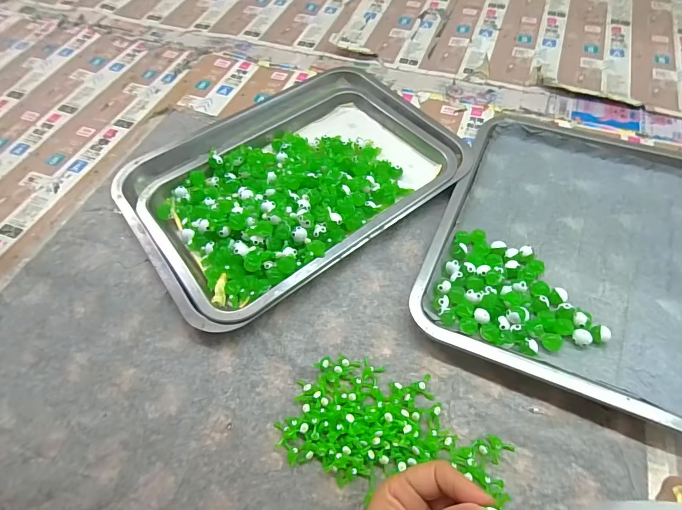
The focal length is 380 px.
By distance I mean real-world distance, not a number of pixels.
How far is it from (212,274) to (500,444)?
29.1 cm

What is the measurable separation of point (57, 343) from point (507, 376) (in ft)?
1.315

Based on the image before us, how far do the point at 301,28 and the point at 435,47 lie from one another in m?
0.222

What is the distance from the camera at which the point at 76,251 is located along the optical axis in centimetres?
42.2

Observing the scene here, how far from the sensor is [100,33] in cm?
65.6

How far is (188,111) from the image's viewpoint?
21.12 inches

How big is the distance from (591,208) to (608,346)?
159 millimetres

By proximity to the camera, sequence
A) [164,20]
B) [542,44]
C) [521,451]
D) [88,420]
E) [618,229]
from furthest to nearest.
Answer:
[164,20], [542,44], [618,229], [88,420], [521,451]

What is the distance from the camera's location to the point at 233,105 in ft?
1.775

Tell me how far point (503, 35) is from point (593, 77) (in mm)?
149

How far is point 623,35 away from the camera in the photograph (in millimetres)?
559

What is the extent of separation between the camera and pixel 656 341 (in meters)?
0.309

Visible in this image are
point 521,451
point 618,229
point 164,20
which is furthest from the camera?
point 164,20

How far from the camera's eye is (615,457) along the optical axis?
0.879ft

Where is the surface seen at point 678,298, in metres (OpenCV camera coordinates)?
(0.309, 0.040, 0.327)

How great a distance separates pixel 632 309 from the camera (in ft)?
1.076

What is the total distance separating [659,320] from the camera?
31.9 centimetres

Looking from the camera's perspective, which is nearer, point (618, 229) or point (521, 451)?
point (521, 451)

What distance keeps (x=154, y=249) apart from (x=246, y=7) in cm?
51.2

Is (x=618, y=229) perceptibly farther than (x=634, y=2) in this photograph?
No

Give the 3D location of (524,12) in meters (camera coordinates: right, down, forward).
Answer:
(0.299, -0.392, 0.609)

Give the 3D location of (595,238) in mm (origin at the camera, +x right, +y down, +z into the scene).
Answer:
(262, -17, 375)

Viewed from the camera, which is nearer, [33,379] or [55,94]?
[33,379]
